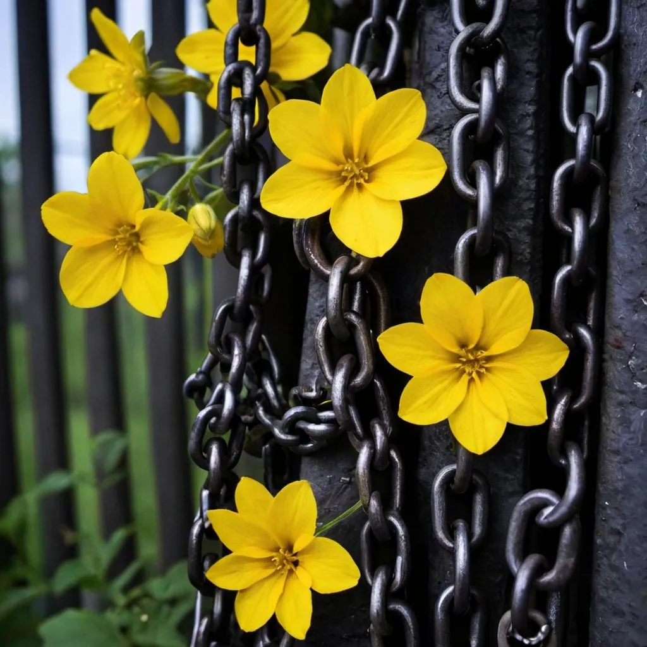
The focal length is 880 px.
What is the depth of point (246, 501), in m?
0.276
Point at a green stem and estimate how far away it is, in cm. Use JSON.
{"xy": [192, 170], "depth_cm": 30.8}
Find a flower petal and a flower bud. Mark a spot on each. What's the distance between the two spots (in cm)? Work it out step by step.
Flower petal: at (349, 105), depth: about 27.1 cm
Flower bud: at (206, 230), depth: about 29.4 cm
Offset in the image plane: about 5.9 cm
Depth offset = 29.4 - 27.1 = 2.3 cm
Total distance = sqrt(offset in the image plane^2 + depth offset^2) = sqrt(5.9^2 + 2.3^2) = 6.3 cm
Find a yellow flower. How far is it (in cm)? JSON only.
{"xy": [352, 160], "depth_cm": 27.6}
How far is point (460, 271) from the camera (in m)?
0.262
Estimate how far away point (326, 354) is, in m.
0.271
